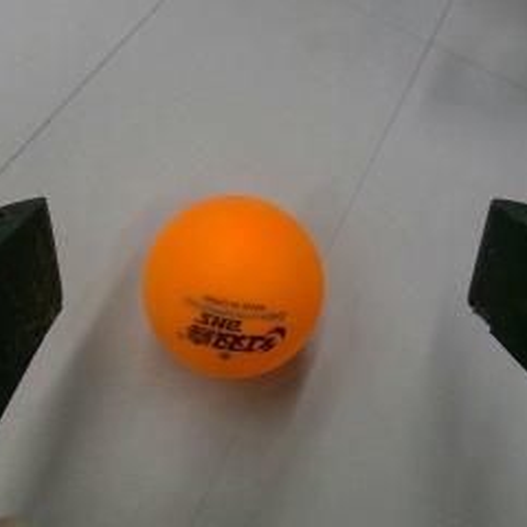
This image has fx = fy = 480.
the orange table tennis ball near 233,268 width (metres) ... 0.04
